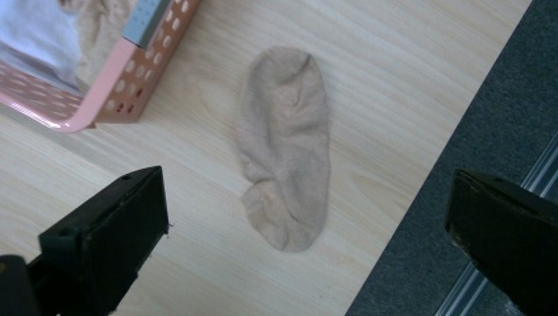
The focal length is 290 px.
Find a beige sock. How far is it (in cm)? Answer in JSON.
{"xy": [283, 134], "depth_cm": 24.6}
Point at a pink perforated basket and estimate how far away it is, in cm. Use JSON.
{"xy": [124, 103], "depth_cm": 20.6}
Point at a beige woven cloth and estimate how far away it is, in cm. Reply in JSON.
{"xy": [103, 15], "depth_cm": 21.7}
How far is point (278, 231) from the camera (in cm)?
25.1
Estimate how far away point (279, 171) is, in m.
0.247
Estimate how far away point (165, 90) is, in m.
0.243
